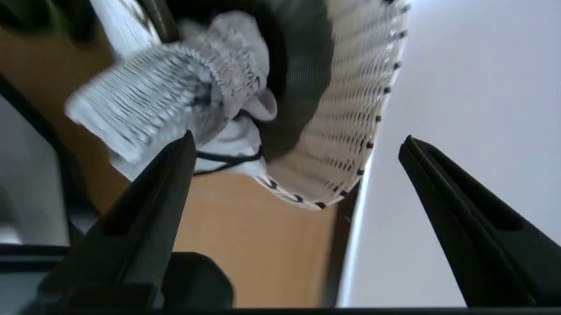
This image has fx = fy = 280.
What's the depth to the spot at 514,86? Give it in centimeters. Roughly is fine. 54 cm.
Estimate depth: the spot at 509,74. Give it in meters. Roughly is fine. 0.55 m.
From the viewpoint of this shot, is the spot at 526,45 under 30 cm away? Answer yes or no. No.
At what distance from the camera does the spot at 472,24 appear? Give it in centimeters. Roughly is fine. 61 cm.
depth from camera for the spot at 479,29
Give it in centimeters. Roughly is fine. 59 cm.
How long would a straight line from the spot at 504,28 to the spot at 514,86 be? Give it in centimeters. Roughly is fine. 12 cm.
